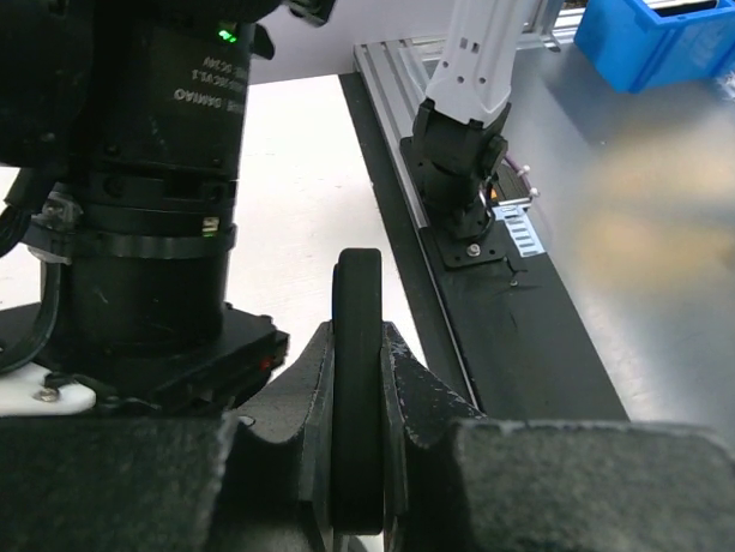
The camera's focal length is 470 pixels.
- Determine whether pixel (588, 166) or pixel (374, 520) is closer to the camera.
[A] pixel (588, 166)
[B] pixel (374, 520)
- [B]
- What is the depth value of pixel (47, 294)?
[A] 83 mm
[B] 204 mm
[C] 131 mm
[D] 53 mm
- [C]
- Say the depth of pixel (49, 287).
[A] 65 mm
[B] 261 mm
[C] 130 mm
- [C]
